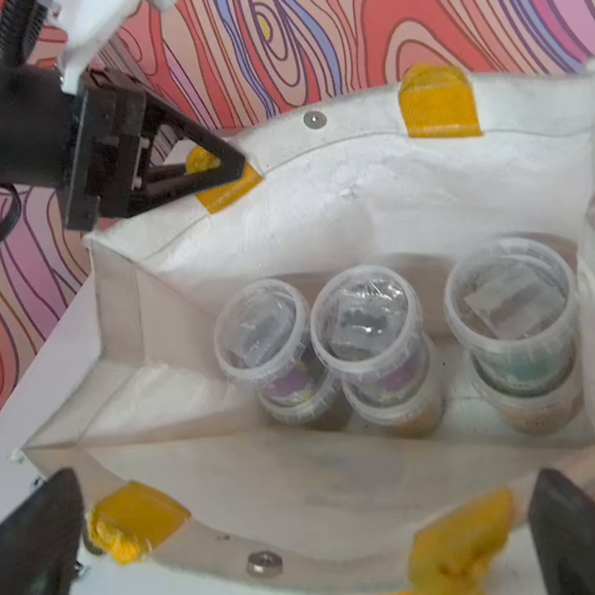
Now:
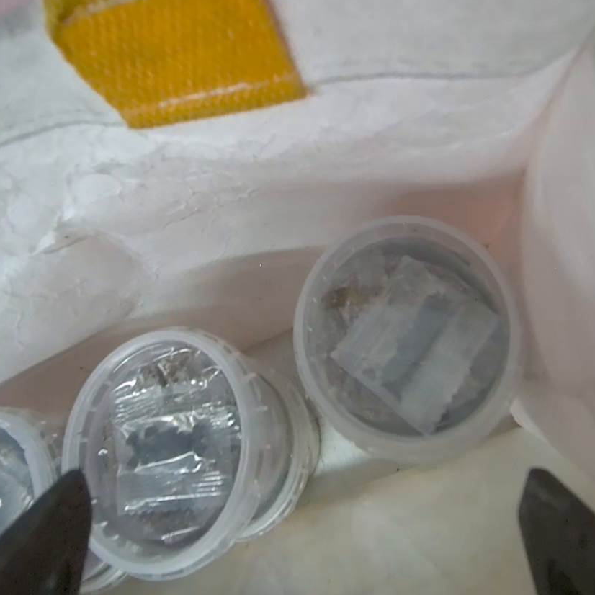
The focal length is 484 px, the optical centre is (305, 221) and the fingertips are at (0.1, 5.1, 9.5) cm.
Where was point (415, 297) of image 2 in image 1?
[518, 282]
